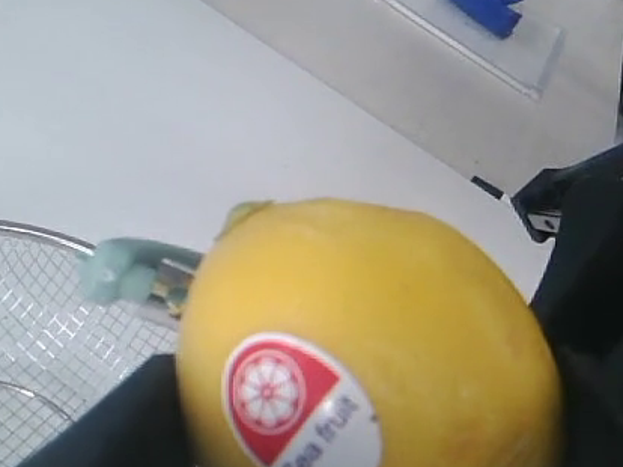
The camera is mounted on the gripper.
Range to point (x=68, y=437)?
9.2 centimeters.

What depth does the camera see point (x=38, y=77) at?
56.5 centimeters.

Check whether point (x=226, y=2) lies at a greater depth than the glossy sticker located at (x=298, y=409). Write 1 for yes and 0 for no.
1

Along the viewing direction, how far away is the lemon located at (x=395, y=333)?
9.4 centimeters.

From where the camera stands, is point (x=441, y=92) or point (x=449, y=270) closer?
Point (x=449, y=270).

